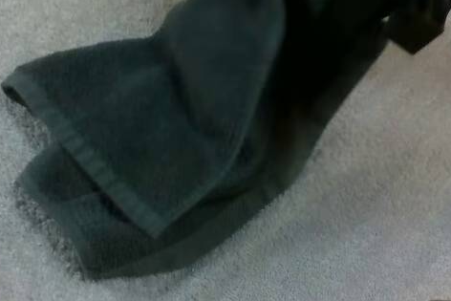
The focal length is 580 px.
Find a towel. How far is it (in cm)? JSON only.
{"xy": [182, 127], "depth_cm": 37.4}
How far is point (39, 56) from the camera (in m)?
0.389
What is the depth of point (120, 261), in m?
0.340
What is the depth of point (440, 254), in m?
0.424
